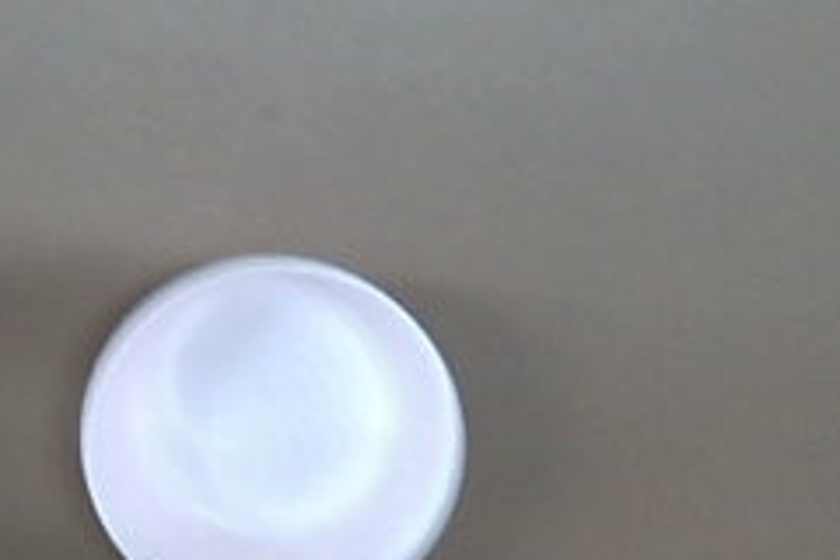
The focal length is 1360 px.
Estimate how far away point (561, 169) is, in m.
0.449
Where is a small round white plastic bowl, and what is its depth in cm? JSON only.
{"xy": [274, 432], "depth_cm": 47.0}
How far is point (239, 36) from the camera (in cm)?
42.9
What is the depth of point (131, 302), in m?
0.454
